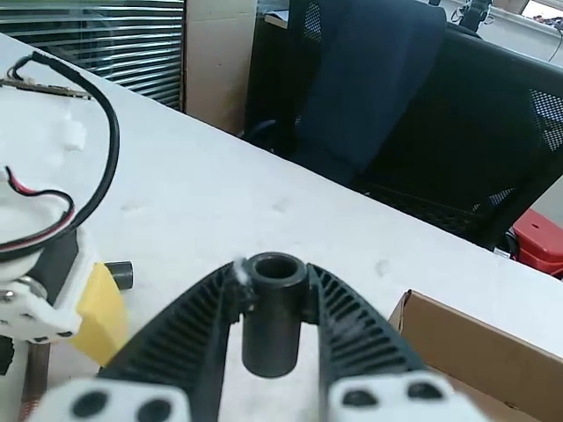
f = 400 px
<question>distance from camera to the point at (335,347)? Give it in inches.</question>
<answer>Approximately 3.6 inches</answer>
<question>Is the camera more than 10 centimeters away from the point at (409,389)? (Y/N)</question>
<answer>N</answer>
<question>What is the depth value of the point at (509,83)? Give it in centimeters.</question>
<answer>Approximately 58.8 centimeters</answer>
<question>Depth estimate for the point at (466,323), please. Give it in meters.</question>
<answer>Approximately 0.297 meters</answer>
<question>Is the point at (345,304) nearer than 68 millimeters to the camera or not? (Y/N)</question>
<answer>N</answer>
